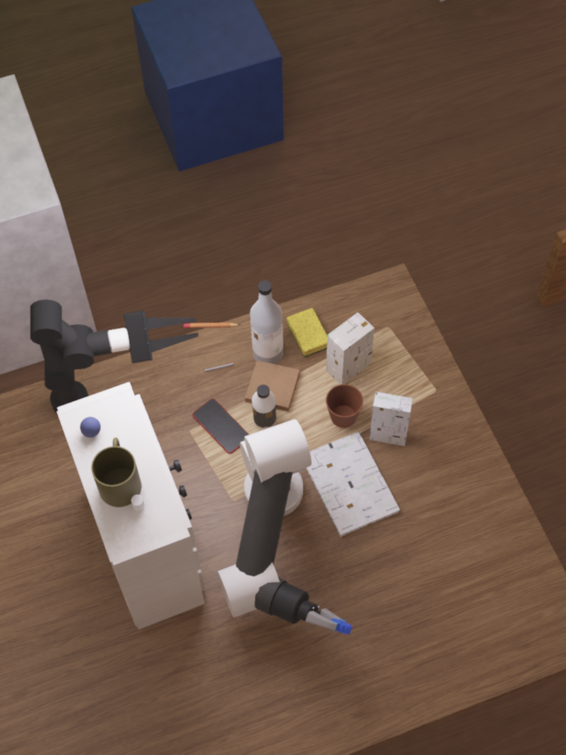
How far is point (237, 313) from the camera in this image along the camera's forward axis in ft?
13.412

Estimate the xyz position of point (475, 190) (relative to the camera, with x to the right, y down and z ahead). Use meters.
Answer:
(0.703, -0.681, 4.336)

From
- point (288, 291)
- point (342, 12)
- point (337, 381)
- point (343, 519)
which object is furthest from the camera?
point (342, 12)

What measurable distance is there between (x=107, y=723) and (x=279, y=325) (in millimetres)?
983

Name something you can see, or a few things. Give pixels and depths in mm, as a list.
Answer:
- box [390, 419]: 2749 mm
- bottle [267, 326]: 2808 mm

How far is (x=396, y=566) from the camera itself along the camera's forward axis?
270.4cm

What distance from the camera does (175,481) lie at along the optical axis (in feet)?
9.238

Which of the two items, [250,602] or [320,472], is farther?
[320,472]

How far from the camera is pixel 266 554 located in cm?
252.0

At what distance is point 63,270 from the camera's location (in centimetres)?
363.2

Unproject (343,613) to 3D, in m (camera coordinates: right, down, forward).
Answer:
(0.134, 0.527, 2.651)

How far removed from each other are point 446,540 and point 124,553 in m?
0.808

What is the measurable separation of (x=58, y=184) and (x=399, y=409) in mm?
2143

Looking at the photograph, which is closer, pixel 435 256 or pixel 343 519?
pixel 343 519

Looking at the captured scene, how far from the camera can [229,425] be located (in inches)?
113.29

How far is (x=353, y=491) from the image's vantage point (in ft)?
9.129

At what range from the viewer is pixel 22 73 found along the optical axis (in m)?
4.651

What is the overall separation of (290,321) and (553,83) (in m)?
2.139
